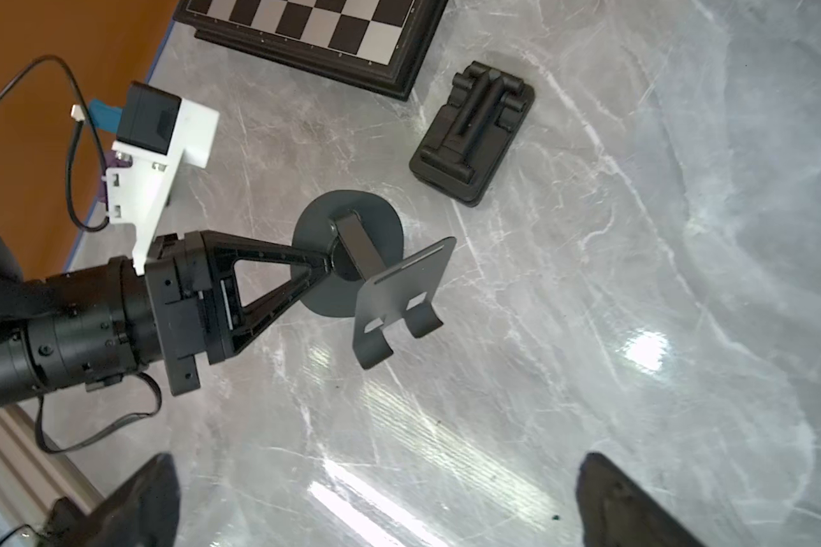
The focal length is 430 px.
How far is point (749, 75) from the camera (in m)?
0.331
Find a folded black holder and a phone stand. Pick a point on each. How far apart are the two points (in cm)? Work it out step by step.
Folded black holder: pixel (472, 134), depth ≈ 36.9 cm
Phone stand: pixel (363, 256), depth ≈ 26.4 cm
Gap across the image ≈ 12.9 cm
Depth gap = 36.9 - 26.4 = 10.5 cm
Straight-line distance = sqrt(gap across the image^2 + depth gap^2) = sqrt(12.9^2 + 10.5^2) = 16.6 cm
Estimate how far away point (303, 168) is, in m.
0.464
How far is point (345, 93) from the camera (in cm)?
46.1
